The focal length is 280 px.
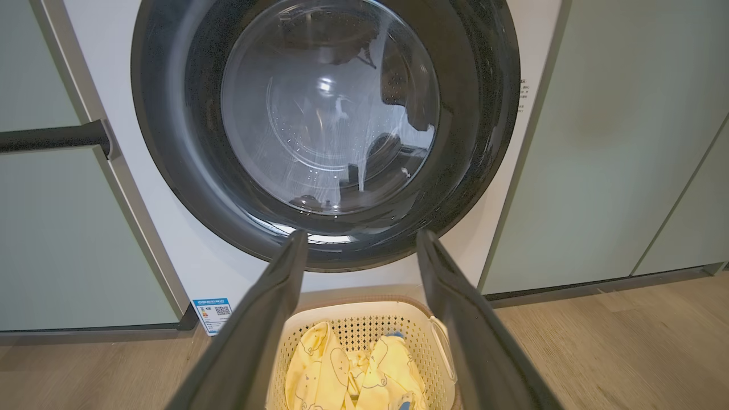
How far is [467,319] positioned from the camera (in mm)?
65

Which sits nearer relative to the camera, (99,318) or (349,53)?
(349,53)

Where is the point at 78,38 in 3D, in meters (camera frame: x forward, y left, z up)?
(0.296, 0.324, 0.184)

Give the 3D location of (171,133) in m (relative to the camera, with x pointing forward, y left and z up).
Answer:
(0.345, 0.241, 0.082)

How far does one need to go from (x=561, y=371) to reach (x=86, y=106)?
36.26 inches

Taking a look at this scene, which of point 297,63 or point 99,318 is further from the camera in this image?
point 99,318

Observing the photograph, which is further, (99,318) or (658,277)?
(658,277)

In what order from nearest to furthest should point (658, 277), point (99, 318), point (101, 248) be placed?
point (101, 248), point (99, 318), point (658, 277)

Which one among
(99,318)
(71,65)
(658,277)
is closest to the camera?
(71,65)

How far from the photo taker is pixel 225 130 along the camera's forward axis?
381 mm

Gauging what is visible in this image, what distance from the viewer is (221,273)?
50.3 cm

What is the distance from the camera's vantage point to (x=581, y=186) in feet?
1.619

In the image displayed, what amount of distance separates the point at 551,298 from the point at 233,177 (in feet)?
2.613

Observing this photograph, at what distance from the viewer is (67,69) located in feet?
1.023

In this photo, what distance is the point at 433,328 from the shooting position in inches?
18.89

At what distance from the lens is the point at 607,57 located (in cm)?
37.6

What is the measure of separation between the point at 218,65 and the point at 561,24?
43.7cm

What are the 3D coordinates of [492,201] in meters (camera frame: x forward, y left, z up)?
(0.484, -0.223, -0.005)

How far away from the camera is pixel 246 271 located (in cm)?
50.7

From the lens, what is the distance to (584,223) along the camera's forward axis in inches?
21.43

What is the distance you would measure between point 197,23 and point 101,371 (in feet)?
2.417

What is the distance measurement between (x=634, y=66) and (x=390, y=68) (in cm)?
36.5

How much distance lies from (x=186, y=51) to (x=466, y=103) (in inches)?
13.48
